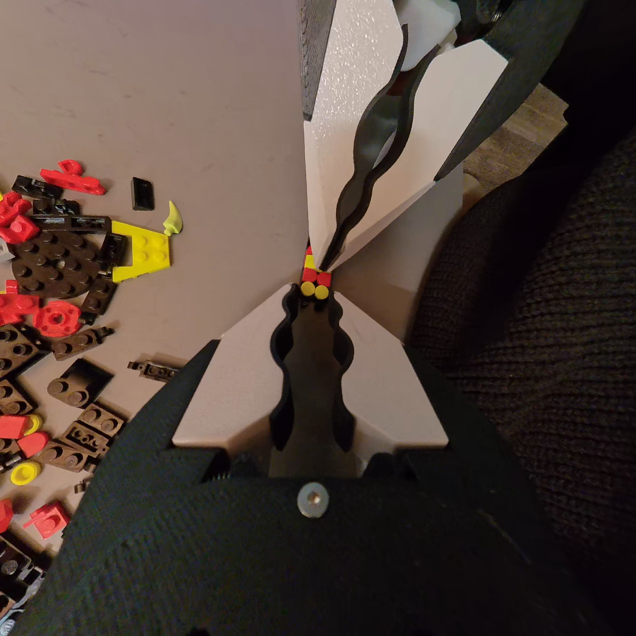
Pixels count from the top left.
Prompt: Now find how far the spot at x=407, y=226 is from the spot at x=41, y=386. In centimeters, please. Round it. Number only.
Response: 22

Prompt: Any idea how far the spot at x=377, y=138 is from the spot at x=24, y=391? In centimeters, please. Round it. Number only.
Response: 25

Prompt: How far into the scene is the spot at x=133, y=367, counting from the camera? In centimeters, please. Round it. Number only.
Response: 12

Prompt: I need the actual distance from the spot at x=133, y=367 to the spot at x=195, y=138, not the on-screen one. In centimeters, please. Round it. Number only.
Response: 13

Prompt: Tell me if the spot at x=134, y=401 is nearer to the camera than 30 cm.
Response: Yes

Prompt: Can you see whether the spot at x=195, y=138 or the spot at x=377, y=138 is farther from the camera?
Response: spot at x=377, y=138

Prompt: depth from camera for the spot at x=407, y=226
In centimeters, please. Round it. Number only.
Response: 19

